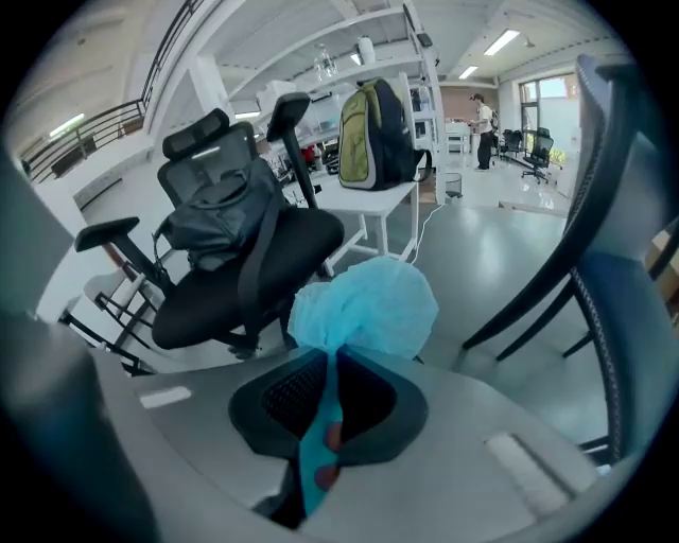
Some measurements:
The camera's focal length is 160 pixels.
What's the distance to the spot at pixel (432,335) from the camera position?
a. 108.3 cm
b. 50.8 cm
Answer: b
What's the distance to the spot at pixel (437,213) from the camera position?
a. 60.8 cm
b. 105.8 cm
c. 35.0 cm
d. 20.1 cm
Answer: b
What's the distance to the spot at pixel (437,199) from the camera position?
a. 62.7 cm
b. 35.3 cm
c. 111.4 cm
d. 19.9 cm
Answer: c
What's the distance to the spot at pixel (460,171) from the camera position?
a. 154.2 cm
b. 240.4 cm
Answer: b
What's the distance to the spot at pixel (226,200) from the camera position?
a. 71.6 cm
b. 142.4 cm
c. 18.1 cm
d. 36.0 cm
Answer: d
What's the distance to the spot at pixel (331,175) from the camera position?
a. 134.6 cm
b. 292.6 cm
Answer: a
